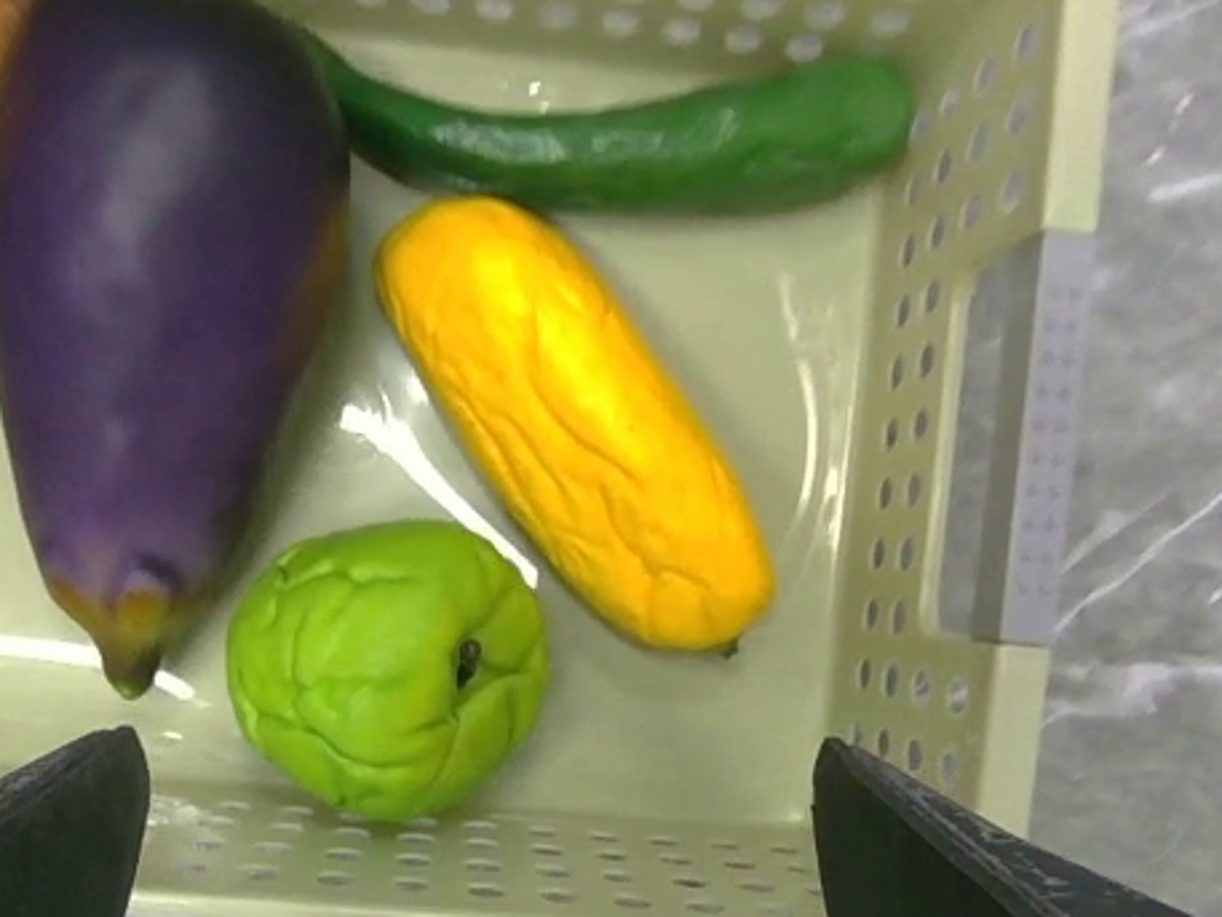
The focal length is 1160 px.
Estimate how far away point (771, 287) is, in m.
0.295
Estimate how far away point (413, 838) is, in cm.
26.1
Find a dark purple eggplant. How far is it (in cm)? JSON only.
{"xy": [161, 180], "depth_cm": 22.0}
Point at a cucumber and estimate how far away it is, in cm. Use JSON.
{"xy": [774, 140], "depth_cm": 26.3}
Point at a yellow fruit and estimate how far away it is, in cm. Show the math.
Pixel: (570, 413)
Edges: (427, 207), (727, 643)
Size in the image = √((727 - 427)² + (643 - 207)²) = 529 px
Real size ≈ 11.9 cm
Depth = focal length × real size / size in the image = 1160 × 11.9 / 529 = 26.1 cm
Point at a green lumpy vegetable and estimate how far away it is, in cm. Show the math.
Pixel: (389, 659)
Edges: (281, 769), (496, 553)
Size in the image = √((496 - 281)² + (769 - 553)²) = 305 px
Real size ≈ 6.4 cm
Depth = focal length × real size / size in the image = 1160 × 6.4 / 305 = 24.3 cm
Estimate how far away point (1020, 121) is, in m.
0.233
